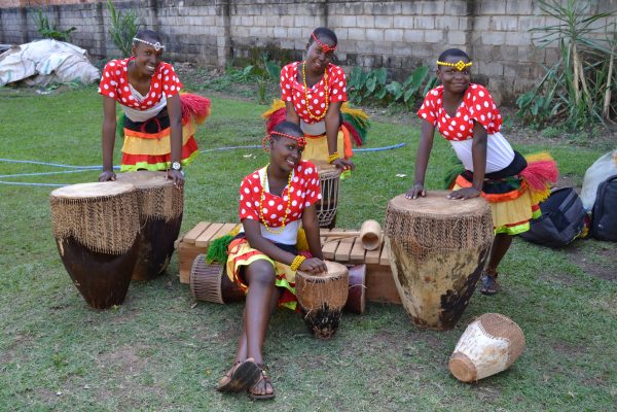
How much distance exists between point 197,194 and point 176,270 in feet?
6.50

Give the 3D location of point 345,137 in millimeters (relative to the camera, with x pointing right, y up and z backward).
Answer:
(272, 510, -5301)

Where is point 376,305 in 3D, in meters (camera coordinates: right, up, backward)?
(0.42, -0.62, -4.41)

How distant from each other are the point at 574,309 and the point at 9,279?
3672 mm

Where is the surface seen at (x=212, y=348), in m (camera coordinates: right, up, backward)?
(-0.52, -0.78, -3.88)

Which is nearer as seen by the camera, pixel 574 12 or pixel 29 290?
pixel 29 290

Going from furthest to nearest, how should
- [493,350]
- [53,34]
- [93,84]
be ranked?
[53,34] > [93,84] > [493,350]

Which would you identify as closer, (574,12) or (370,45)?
(574,12)

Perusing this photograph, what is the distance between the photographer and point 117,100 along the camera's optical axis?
4855 mm

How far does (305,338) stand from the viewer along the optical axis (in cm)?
398

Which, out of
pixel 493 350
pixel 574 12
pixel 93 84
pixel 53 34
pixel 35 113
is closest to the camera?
pixel 493 350

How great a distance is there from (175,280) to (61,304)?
0.76m

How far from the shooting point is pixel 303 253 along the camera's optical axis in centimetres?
409

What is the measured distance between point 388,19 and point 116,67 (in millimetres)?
8115

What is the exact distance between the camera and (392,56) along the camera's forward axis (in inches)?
479

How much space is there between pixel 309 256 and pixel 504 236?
1.27 meters

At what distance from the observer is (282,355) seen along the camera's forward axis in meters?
3.79

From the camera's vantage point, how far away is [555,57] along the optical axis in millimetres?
9727

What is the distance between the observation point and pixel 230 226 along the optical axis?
491 centimetres

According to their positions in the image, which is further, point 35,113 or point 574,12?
point 35,113

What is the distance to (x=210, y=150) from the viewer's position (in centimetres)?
881

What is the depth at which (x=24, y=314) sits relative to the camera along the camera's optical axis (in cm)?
430

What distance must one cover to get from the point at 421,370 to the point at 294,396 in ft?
2.24
